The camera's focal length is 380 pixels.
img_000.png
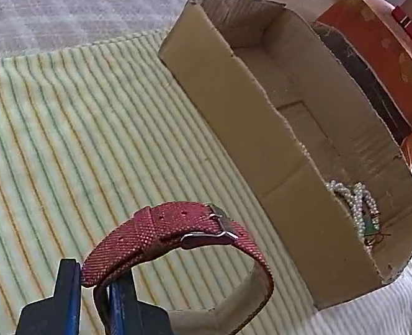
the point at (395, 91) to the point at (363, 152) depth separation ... 113 cm
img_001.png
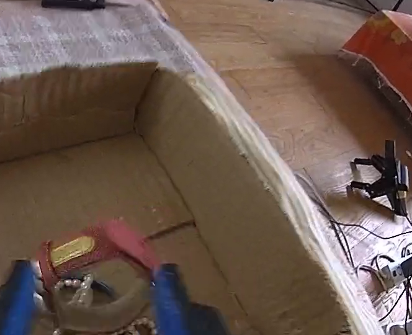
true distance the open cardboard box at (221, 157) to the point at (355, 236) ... 75 cm
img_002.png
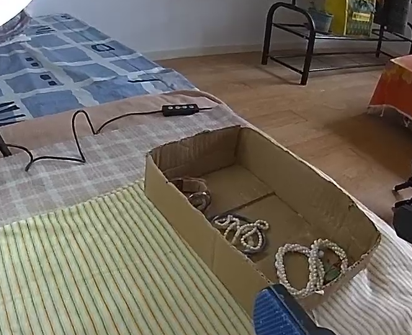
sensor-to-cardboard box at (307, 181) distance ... 48 cm
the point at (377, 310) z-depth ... 38 cm
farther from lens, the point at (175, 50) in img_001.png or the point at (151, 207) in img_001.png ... the point at (175, 50) in img_001.png
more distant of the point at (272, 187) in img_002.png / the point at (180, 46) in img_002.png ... the point at (180, 46) in img_002.png
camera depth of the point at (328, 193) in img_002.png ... 46 cm
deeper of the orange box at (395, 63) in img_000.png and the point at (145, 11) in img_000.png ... the orange box at (395, 63) in img_000.png
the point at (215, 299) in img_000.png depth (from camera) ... 22 cm
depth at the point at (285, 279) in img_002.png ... 38 cm
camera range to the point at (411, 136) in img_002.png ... 163 cm
